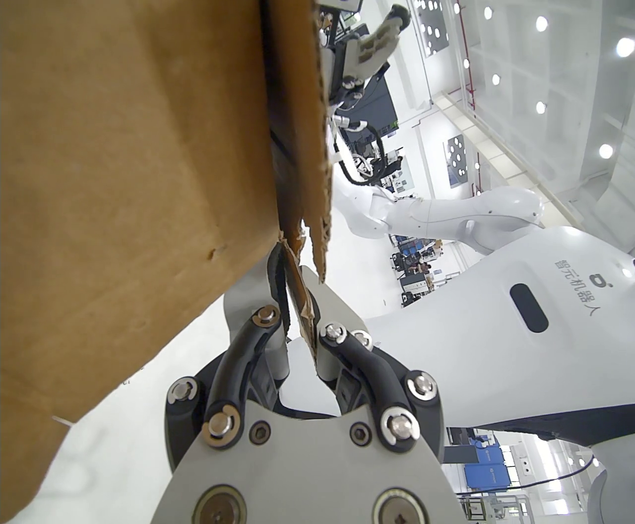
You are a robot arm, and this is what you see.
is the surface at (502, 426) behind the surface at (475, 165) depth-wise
no
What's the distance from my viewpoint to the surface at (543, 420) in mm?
~264 millimeters
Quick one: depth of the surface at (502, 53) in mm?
~4473 millimeters
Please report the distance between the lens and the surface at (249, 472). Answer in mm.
~52 millimeters
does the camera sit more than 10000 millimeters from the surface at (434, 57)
no
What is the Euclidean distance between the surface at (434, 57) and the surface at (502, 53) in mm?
~1727 millimeters
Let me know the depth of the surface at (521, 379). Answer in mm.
~272 millimeters
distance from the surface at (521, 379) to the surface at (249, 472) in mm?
~361 millimeters
